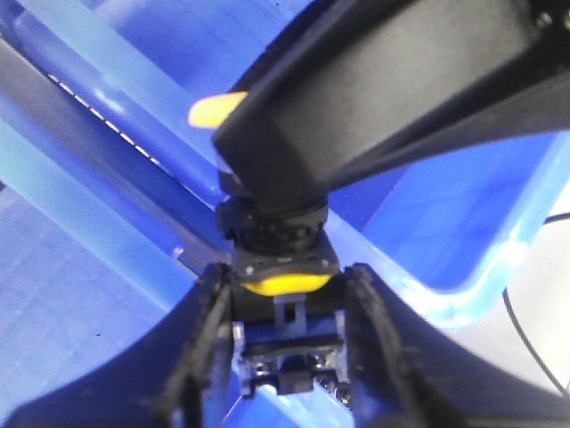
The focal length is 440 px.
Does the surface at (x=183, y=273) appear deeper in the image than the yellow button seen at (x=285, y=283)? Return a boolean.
True
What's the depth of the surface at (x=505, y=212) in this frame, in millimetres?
188 millimetres.
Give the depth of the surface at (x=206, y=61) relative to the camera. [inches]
13.3 inches.
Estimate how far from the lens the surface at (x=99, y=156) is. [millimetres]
194 millimetres.
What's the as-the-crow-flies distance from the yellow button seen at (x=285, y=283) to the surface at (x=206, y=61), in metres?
0.266 metres.
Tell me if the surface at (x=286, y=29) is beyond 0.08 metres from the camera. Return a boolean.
True
